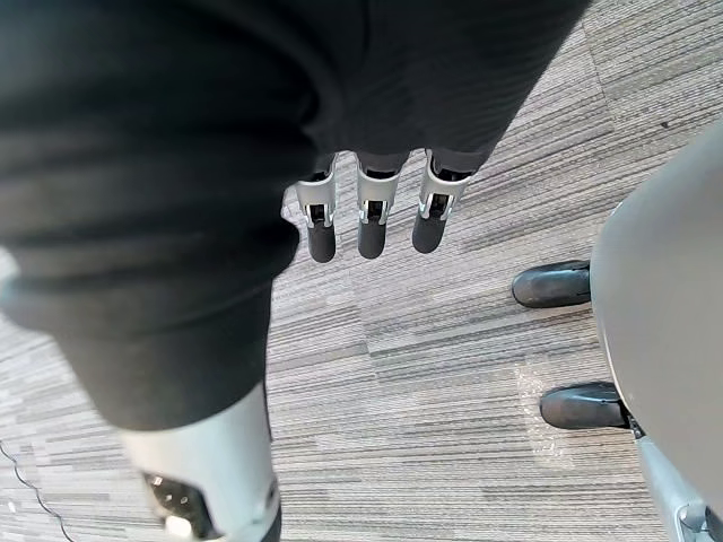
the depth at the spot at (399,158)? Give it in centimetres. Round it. about 12 centimeters
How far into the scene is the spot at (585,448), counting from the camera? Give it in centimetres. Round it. about 54 centimeters
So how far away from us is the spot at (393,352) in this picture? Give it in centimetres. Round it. about 66 centimeters
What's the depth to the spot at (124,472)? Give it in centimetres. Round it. about 109 centimeters
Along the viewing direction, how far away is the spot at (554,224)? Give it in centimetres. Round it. about 53 centimeters
